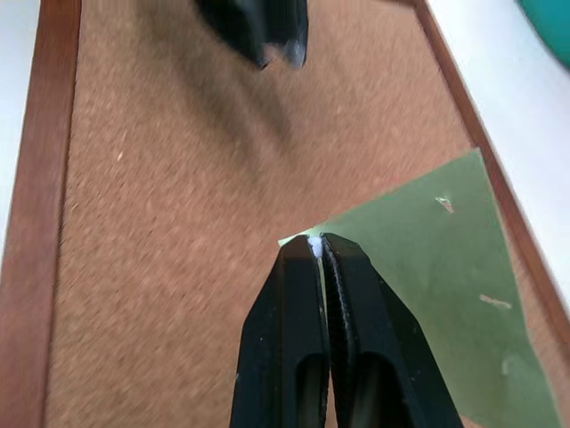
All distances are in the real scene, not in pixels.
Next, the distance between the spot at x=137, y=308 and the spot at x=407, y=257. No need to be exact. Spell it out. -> four inches
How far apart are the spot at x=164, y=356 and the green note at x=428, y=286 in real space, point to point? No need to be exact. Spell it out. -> four inches
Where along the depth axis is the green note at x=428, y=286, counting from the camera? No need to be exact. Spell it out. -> four inches
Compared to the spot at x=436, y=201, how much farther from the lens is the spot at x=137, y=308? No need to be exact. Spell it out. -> one inch
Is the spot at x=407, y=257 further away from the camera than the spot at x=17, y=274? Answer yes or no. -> no
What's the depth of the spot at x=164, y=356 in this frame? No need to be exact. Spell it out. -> five inches
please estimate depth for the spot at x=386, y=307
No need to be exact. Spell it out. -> three inches
